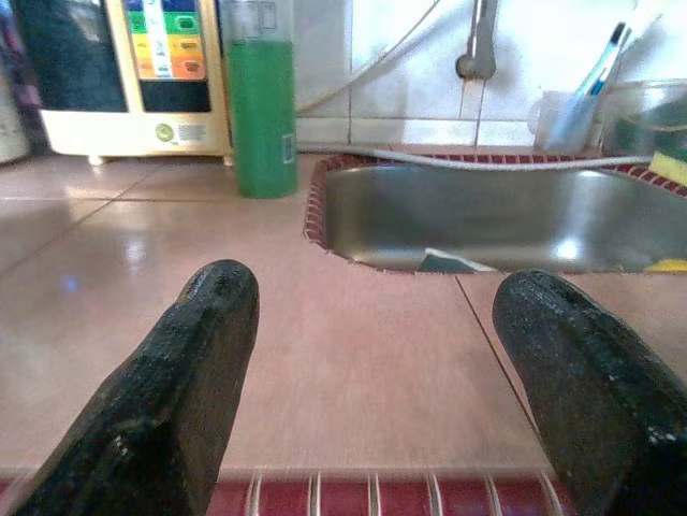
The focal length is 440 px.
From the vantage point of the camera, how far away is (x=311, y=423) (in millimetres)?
166

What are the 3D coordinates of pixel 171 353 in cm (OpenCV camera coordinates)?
(-2.7, 1.5, 6.8)

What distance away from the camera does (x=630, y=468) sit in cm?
6.1

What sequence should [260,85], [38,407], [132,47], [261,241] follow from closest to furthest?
[38,407] → [261,241] → [260,85] → [132,47]

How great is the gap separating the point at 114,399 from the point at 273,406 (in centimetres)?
12.0

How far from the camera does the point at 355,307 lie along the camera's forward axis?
0.784ft

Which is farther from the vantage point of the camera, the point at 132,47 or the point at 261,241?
the point at 132,47

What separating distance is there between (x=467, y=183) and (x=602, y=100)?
8.00 inches

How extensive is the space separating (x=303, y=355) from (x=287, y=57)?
269 mm

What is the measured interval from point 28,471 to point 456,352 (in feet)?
0.567

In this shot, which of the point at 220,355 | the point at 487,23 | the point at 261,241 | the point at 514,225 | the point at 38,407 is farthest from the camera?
the point at 514,225

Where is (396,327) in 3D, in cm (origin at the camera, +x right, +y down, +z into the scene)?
(2.6, 3.7, 22.3)

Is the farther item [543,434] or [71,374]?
[71,374]

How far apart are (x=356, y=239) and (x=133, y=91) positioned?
0.302 m

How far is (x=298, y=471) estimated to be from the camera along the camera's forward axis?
14.8cm

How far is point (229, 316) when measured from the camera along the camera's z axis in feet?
0.268

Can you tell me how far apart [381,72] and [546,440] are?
58.3 centimetres

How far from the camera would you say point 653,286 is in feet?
0.872

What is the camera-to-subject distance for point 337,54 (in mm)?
580

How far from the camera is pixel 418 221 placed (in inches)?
23.52

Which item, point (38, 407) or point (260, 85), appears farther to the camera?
point (260, 85)

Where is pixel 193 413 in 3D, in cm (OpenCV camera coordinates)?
(-2.3, 2.4, 6.5)

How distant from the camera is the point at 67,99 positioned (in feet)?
1.433
